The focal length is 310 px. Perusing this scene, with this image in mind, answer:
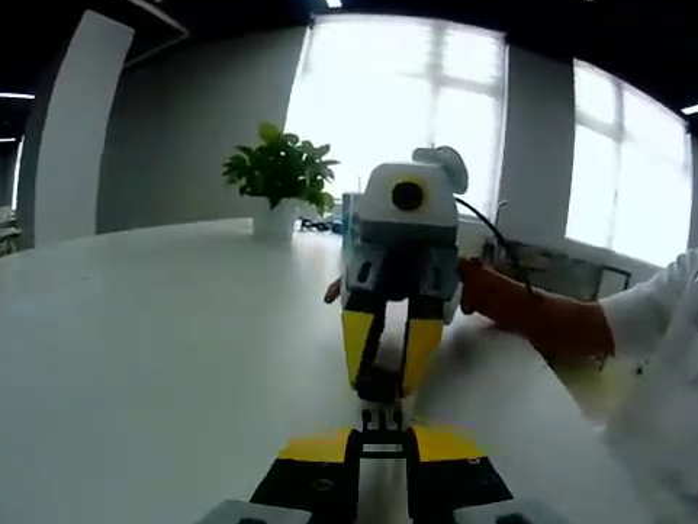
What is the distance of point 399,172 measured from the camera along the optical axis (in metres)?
0.222

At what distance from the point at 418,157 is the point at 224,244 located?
58.1cm

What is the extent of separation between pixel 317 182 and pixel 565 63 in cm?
268.1

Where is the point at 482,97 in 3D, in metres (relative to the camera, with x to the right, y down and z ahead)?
(1.042, -1.358, 2.066)

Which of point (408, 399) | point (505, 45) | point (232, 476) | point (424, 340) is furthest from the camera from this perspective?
point (505, 45)

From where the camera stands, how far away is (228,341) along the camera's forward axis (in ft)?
0.825

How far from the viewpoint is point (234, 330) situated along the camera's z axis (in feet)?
0.904

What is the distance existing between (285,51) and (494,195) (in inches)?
84.16

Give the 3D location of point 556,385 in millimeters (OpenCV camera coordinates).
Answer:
(191, 112, 219)

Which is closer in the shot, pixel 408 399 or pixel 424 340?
pixel 424 340

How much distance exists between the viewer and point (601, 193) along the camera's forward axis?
1.945 m

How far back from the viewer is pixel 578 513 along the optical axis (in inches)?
3.27

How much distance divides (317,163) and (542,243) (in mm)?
1990

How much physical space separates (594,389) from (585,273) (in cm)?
109.1

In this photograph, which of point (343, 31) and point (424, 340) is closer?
point (424, 340)

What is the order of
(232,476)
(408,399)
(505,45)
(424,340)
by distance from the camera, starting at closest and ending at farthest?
(232,476) → (424,340) → (408,399) → (505,45)

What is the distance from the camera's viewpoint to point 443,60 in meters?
2.052

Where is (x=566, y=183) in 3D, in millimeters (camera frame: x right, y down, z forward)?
(1744, -682, 1984)

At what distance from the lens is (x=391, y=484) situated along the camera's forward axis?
0.406 ft

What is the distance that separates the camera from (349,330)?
0.608 ft

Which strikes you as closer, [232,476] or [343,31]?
[232,476]

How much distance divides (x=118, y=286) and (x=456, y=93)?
2.519m

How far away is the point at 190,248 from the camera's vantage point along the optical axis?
61.9 centimetres
